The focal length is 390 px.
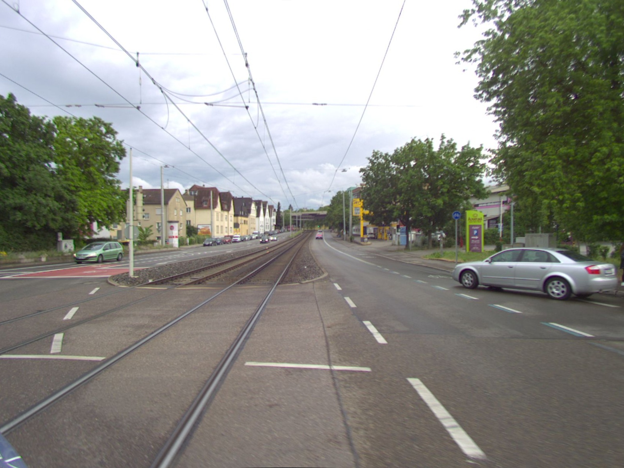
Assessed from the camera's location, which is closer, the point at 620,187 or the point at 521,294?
the point at 521,294

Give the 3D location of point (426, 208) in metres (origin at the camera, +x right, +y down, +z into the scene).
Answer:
(11.28, -2.48, 39.41)

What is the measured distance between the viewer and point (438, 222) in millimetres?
42842

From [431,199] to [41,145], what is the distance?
36.7 meters

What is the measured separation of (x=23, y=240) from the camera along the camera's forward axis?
104 ft

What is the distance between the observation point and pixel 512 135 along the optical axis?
56.3ft

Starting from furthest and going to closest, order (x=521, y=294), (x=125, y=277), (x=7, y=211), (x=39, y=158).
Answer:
(x=39, y=158), (x=7, y=211), (x=125, y=277), (x=521, y=294)

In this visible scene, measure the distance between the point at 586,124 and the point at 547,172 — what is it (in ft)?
8.06

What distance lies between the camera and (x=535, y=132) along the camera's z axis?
15.5m

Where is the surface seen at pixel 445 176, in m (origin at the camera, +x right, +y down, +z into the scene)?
(14.29, -5.95, 42.55)

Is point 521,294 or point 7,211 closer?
point 521,294

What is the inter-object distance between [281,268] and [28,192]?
2544 centimetres

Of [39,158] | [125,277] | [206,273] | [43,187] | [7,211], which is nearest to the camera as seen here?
[125,277]

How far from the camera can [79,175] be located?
37.4 m

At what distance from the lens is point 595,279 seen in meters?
10.4

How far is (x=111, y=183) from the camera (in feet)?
134

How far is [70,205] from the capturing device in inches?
1398

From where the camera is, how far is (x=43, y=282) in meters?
12.5

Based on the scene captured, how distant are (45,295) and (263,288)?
565 cm

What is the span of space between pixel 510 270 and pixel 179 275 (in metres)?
12.9

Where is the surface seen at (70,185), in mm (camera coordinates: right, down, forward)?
(-23125, -4489, 35872)

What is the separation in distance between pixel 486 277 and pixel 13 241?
34.4m

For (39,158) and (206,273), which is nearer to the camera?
(206,273)
